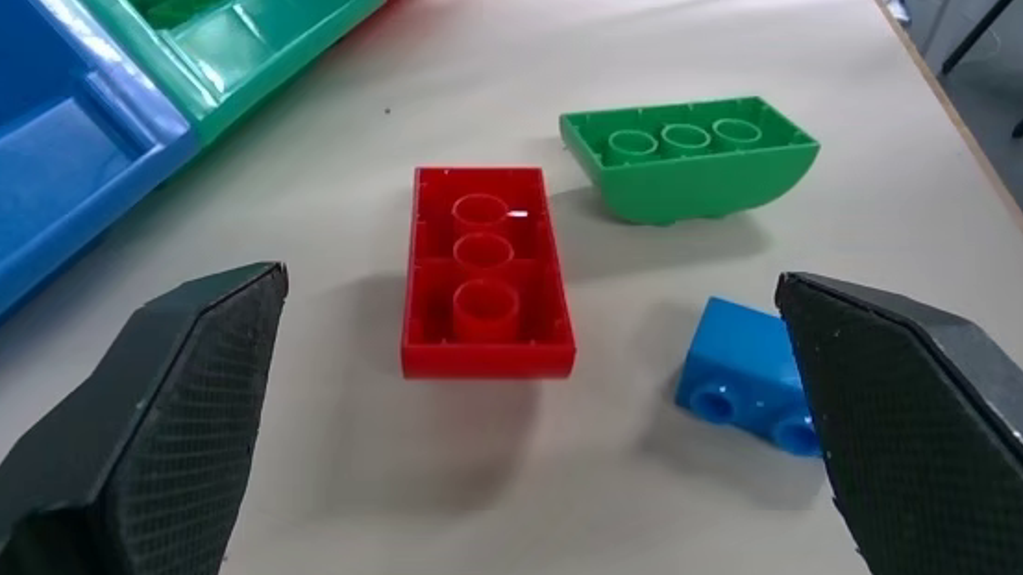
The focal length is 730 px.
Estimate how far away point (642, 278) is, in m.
0.184
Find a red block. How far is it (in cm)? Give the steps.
Position in the image: (485, 298)
Edge pixels: (409, 273), (559, 273)
Span in the image = 559 − 409 = 150 px
Actual span ≈ 3.0 cm
Depth = focal length × actual span / span in the image = 730 × 3.0 / 150 = 14.6 cm
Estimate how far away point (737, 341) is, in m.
0.144
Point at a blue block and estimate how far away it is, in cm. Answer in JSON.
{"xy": [739, 381], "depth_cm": 13.9}
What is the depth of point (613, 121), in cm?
20.7
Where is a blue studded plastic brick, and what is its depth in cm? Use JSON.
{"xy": [28, 132], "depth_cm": 14.9}
